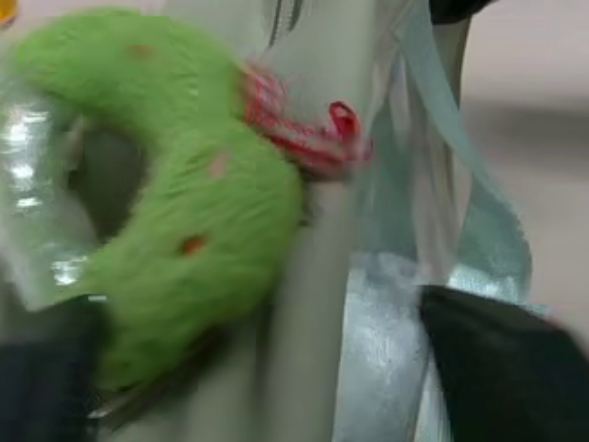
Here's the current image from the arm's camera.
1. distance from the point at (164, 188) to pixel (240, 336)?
approx. 2.7 cm
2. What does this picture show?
A blurry close-up shows a fuzzy green curved object with reddish spots and a red ribbon or string beside it, lying on pale grey-green material next to a shiny light blue-grey strap or strip, with dark gripper tips at the lower edges.
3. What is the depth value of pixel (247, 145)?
approx. 11.8 cm
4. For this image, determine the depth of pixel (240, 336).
approx. 11.6 cm
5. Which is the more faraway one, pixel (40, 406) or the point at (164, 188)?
the point at (164, 188)
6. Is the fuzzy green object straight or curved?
The fuzzy green object is curved.
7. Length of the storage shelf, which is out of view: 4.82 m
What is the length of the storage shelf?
4.82 m
